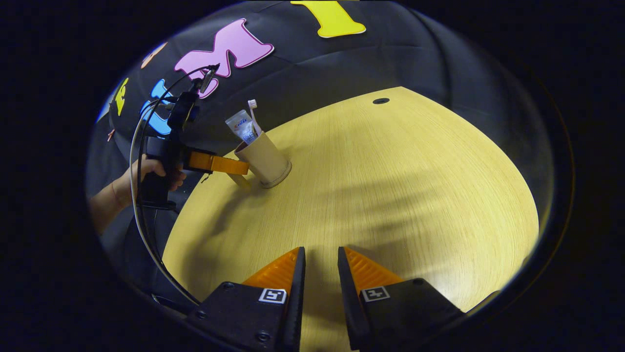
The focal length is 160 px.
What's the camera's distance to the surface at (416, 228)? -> about 136 mm
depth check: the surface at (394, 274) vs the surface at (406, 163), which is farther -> the surface at (406, 163)
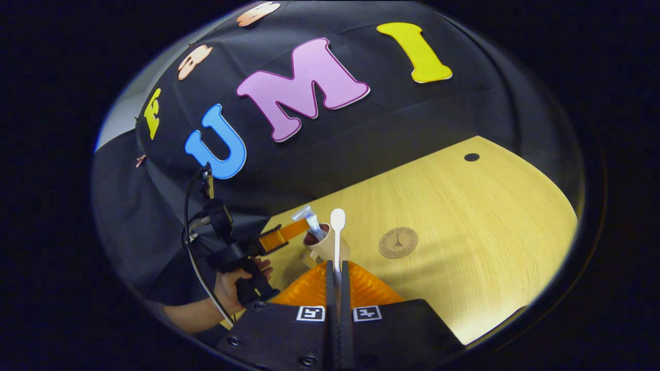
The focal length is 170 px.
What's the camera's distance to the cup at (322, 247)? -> about 326 mm
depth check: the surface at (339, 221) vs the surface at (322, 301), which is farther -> the surface at (339, 221)
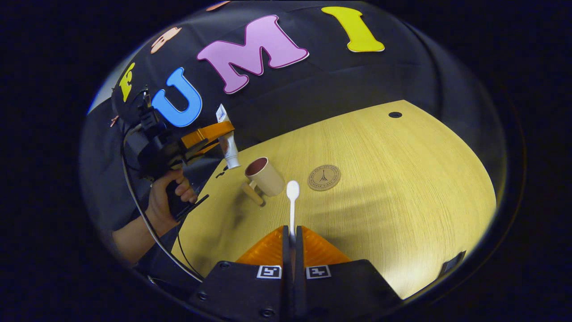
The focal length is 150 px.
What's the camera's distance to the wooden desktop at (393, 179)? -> about 249 mm
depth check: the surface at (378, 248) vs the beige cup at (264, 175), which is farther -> the beige cup at (264, 175)
